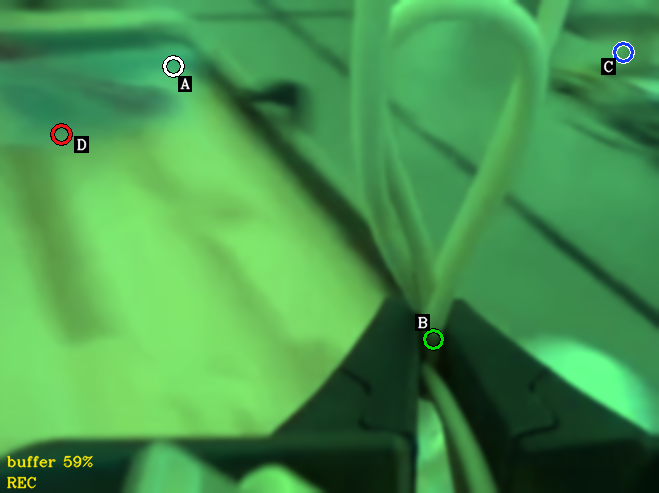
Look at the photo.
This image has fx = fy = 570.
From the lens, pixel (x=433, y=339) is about 3.5 in away.
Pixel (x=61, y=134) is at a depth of 20.7 in.
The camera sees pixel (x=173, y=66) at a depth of 21.4 in.
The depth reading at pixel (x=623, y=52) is 143.2 in.
